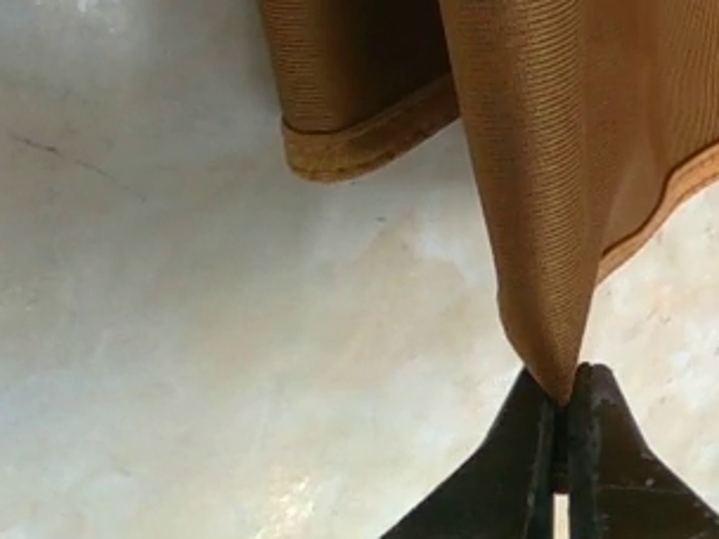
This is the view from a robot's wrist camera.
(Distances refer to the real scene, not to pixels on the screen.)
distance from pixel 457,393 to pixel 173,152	87 mm
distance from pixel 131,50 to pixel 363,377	77 mm
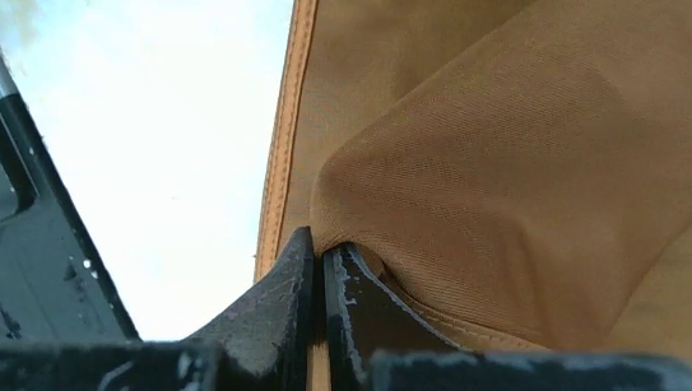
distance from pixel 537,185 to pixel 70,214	200 mm
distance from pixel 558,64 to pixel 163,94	147 mm
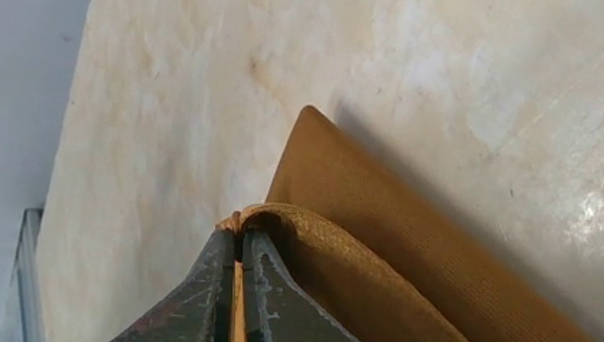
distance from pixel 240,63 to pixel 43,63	348 mm
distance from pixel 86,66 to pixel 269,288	367 mm
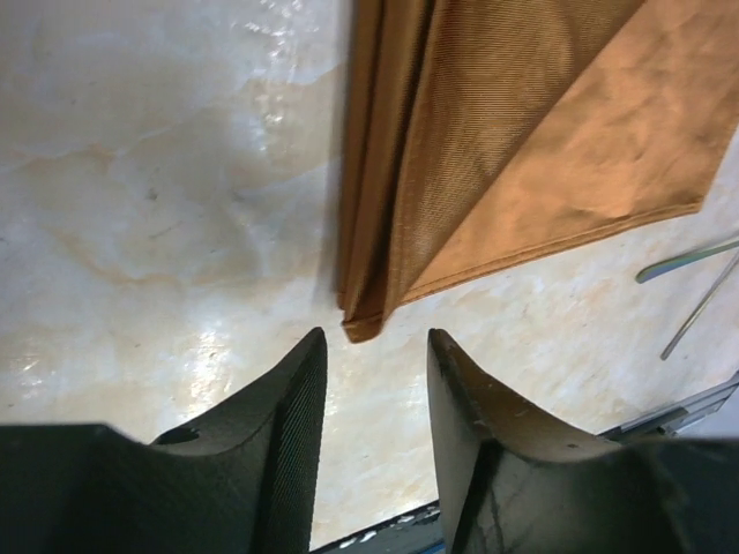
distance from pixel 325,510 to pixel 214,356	148 mm
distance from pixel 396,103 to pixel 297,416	91 mm
